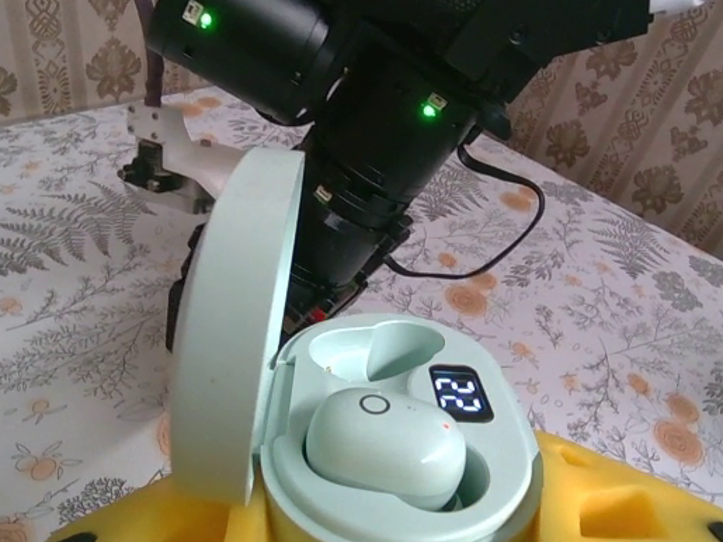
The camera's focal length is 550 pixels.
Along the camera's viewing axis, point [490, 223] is 603 mm out.
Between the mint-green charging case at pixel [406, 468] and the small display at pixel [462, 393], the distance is 24 mm.
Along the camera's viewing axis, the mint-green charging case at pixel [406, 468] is 66 mm out.
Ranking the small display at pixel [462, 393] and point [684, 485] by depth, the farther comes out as point [684, 485].
